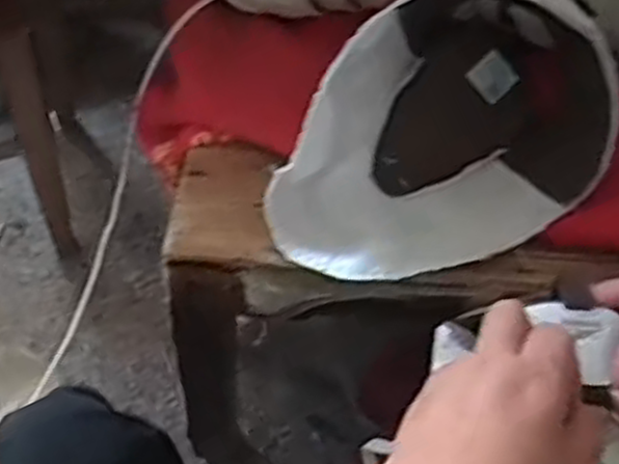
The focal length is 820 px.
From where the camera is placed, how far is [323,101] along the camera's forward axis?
1.559 feet

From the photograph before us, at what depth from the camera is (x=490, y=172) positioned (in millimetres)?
544

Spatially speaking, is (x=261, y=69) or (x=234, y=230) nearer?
(x=234, y=230)

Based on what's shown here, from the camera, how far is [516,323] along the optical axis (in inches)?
17.02

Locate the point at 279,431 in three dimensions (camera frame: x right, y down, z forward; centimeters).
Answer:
(-3.5, 22.3, 92.8)

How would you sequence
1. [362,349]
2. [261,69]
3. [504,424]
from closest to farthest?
1. [504,424]
2. [261,69]
3. [362,349]

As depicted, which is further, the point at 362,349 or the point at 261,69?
the point at 362,349

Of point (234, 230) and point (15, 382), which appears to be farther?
point (15, 382)

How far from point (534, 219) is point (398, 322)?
22.9 centimetres

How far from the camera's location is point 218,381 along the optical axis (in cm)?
92.6

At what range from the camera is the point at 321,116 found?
47.9cm

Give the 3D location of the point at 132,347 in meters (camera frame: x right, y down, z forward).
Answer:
(-0.222, 0.144, 1.012)

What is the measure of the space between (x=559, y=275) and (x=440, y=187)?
0.092m

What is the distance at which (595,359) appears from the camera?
46.3 centimetres

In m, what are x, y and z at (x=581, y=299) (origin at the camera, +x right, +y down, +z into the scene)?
(0.153, 0.038, 0.485)

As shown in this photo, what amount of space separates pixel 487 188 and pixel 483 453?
22.4 cm

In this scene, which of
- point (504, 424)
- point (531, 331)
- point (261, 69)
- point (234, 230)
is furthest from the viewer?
point (261, 69)

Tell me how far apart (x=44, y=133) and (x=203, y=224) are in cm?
35.3

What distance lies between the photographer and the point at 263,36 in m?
0.599

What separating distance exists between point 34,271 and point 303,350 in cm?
41.1

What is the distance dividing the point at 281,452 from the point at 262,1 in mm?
550

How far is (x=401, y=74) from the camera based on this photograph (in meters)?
0.506

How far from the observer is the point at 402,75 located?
0.507m
